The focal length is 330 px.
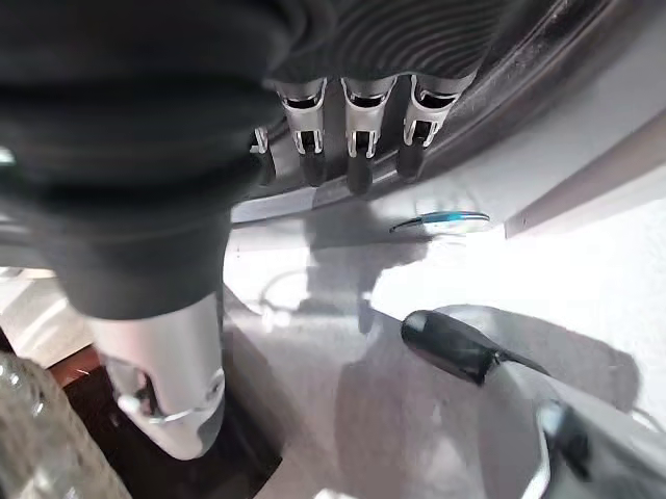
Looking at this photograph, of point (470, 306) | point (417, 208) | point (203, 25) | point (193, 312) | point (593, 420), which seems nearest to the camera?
point (203, 25)

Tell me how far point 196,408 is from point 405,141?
0.468 feet

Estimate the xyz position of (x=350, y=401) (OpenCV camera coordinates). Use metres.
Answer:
(0.057, 0.238, 0.573)

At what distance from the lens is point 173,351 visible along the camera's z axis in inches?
3.03

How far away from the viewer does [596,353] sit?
43.5cm

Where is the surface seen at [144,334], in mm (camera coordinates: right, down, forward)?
(-38, 15, 72)

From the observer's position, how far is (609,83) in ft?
0.473

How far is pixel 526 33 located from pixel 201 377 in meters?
0.172

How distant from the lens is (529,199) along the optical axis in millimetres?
315

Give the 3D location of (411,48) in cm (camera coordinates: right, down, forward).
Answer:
(2.1, -4.7, 7.2)

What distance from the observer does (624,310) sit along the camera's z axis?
16.63 inches

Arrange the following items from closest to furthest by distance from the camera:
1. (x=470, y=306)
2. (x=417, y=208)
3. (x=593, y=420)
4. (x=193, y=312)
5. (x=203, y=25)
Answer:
1. (x=203, y=25)
2. (x=193, y=312)
3. (x=593, y=420)
4. (x=417, y=208)
5. (x=470, y=306)

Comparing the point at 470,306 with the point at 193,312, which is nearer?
the point at 193,312

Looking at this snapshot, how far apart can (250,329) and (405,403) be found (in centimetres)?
32.1

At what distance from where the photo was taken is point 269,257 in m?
0.644

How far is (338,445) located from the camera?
1.911ft

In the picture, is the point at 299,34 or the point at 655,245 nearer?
the point at 299,34

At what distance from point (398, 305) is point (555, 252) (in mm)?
230

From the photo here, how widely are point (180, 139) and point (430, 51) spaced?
58 mm

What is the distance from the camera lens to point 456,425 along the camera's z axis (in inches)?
19.84

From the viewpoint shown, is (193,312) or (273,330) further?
(273,330)

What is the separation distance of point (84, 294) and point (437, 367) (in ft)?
1.743

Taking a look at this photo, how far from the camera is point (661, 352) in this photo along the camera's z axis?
15.96 inches
